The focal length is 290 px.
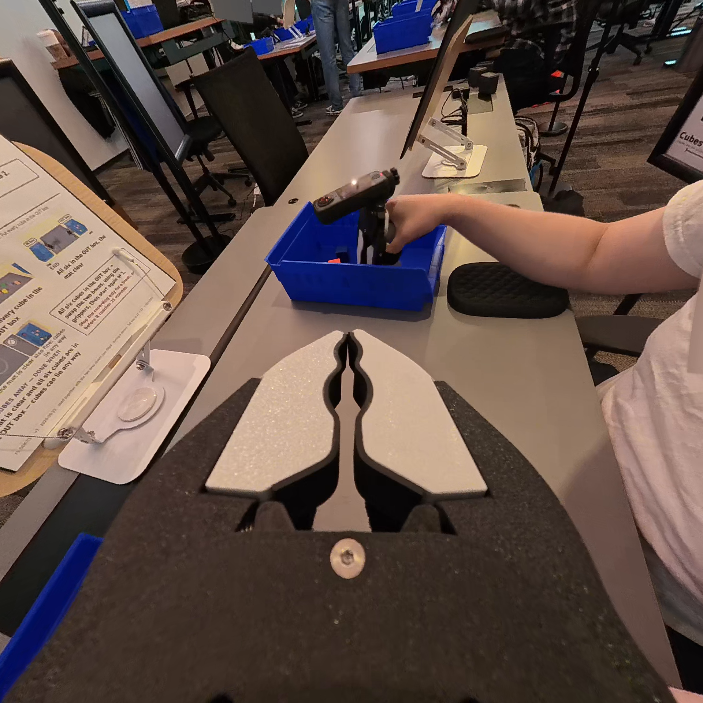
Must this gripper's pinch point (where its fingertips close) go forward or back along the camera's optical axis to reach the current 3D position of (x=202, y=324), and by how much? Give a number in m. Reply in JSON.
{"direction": "forward", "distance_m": 0.456}

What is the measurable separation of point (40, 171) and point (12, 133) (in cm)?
53.6

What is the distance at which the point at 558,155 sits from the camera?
2243 millimetres

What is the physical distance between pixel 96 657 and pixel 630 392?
465mm

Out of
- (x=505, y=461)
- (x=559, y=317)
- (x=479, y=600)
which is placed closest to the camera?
(x=479, y=600)

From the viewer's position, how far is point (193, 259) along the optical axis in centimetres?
206.1

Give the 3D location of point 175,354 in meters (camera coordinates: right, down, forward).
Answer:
(-0.329, 0.007, 0.553)

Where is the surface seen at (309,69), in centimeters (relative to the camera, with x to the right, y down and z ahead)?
(-59.7, -399.1, 416.7)

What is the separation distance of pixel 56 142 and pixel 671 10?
5625 mm

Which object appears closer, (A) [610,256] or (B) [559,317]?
(A) [610,256]

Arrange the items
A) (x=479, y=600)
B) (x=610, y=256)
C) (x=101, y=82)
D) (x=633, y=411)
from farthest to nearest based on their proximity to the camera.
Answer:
(x=101, y=82) → (x=610, y=256) → (x=633, y=411) → (x=479, y=600)

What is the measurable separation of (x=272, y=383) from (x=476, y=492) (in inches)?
2.49

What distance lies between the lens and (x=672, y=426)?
0.276 meters

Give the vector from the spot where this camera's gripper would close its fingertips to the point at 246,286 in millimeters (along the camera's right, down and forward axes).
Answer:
(-231, -136, 511)

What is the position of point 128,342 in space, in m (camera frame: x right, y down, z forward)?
(-0.289, -0.012, 0.382)

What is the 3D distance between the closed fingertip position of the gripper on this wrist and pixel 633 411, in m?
0.368

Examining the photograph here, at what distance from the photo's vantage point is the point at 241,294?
641 mm

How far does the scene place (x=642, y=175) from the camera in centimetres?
188.2

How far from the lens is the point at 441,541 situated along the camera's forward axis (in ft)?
0.170

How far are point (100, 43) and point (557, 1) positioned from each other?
2018 mm

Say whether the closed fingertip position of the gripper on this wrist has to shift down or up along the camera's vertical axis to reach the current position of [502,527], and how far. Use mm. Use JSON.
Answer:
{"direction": "down", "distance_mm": 42}

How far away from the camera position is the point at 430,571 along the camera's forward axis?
48 millimetres

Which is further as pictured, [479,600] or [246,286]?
[246,286]

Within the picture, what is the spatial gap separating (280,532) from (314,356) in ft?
0.197

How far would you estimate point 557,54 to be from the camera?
61.16 inches

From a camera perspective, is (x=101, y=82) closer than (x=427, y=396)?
No

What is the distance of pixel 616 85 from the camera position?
2833mm
